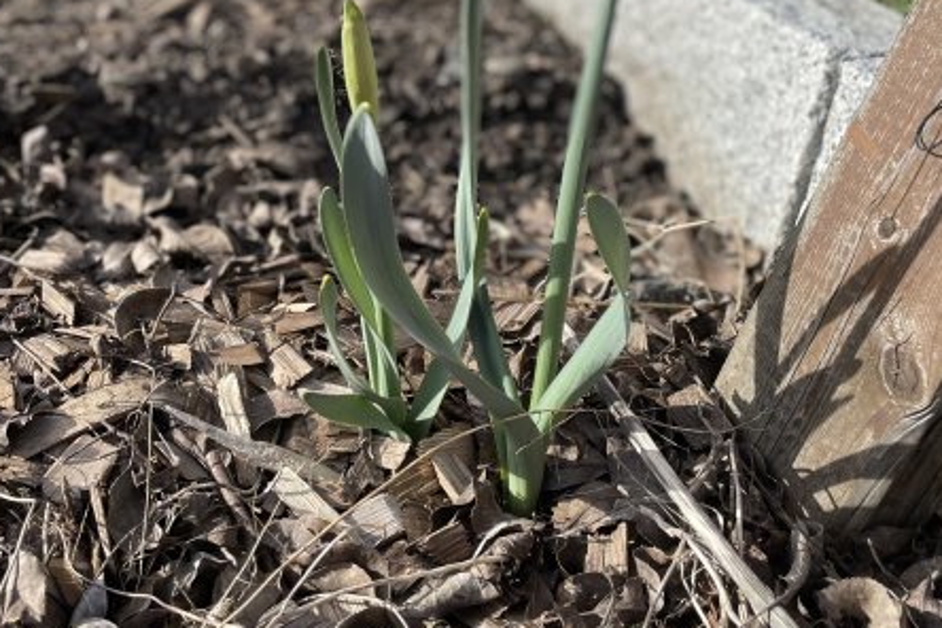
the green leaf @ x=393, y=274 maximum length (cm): 11
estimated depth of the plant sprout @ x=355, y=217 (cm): 48
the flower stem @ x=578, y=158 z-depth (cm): 51
